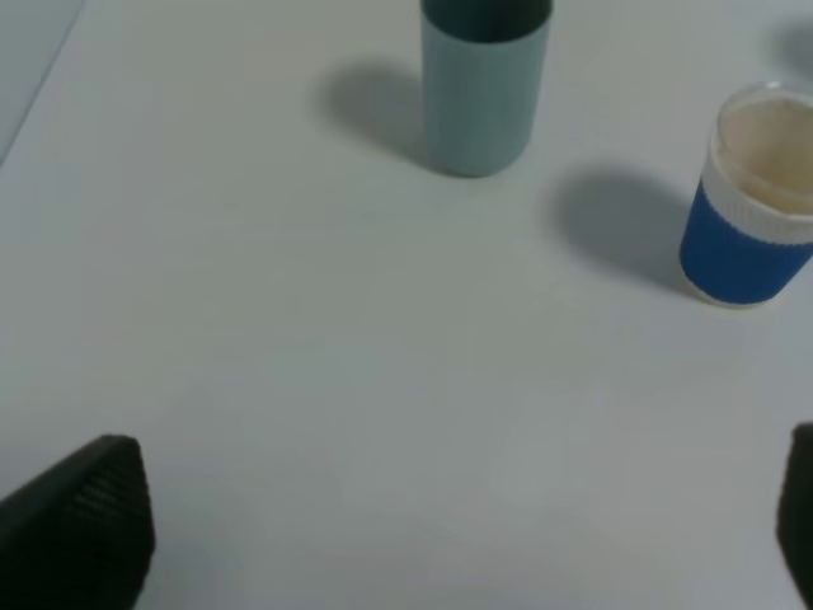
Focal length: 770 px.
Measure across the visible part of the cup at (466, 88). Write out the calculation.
Actual size ~ 6.0 cm
Endpoints: (423, 88), (537, 88)
Apparent size = 537 - 423 = 114 px
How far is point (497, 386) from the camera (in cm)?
37.2
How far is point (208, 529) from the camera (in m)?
0.337
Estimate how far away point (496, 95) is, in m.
0.388
